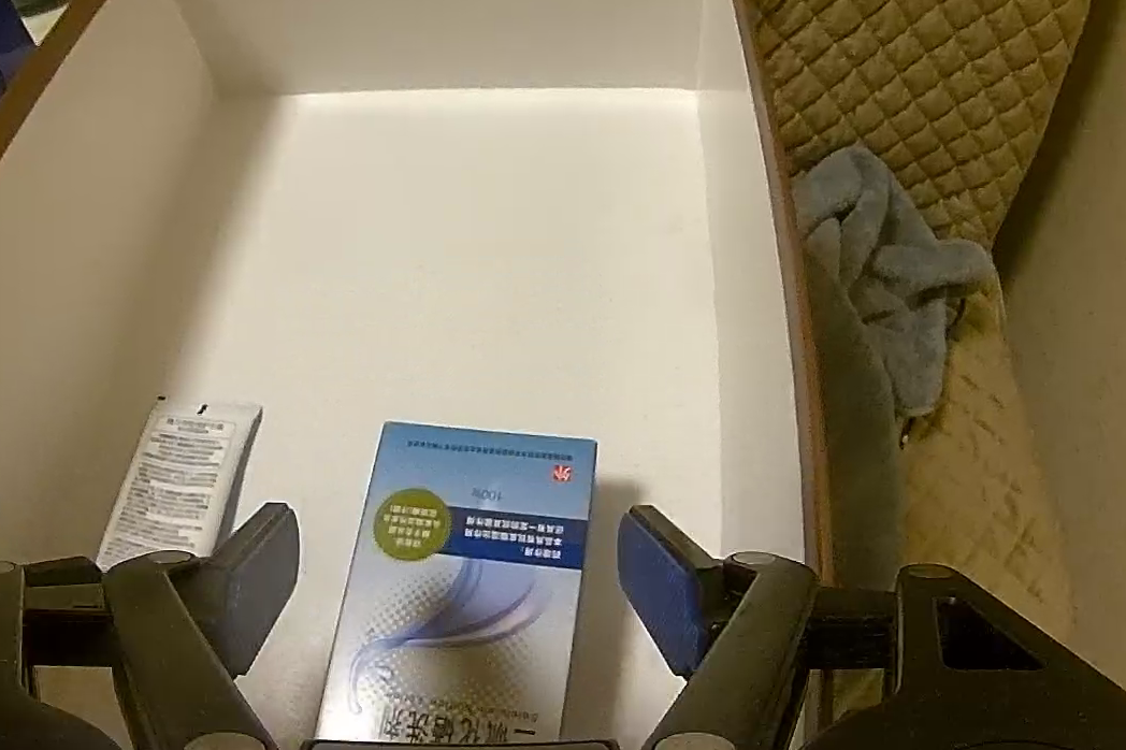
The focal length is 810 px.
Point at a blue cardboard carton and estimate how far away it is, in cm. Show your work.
Location: (467, 575)
Opposite edges: (346, 574), (580, 605)
Size in pixels = sqrt((580 - 346)**2 + (605 - 574)**2) = 236 px
Real size ~ 6.4 cm
Distance from the camera = focal length * real size / size in pixels = 810 * 6.4 / 236 = 22.0 cm
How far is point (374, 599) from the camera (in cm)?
20.9
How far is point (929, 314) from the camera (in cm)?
53.8
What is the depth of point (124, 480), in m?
0.277
